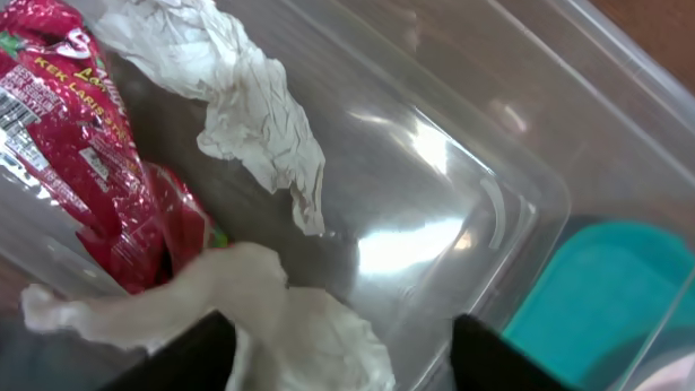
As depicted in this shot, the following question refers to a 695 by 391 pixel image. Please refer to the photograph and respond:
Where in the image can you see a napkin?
(310, 345)

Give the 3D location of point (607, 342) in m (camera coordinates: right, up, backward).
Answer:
(0.147, -0.083, -0.206)

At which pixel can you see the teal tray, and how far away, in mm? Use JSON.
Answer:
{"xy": [615, 289], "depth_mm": 206}

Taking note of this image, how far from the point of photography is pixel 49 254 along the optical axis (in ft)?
0.578

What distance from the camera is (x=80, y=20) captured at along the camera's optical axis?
141 millimetres

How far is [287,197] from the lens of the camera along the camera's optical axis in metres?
0.189

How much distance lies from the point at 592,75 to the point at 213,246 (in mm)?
229

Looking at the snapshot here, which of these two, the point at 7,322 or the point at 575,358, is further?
the point at 575,358

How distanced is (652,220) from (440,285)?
0.135 m

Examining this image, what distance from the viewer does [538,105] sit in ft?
0.684

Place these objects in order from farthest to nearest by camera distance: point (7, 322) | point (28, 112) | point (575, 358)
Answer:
point (575, 358) → point (7, 322) → point (28, 112)

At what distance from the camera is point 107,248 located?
15.4cm

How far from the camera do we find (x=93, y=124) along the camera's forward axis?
0.491 ft

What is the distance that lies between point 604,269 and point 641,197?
0.164 ft

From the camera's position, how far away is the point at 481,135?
20.1cm

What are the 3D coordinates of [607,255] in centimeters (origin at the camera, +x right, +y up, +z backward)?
(14.6, -3.4, -20.5)

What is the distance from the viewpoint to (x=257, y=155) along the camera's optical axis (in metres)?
0.158

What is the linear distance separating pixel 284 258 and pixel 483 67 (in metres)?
0.151

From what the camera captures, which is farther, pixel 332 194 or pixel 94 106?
pixel 332 194

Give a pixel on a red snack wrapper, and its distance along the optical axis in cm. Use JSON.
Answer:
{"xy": [84, 141], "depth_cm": 15.0}
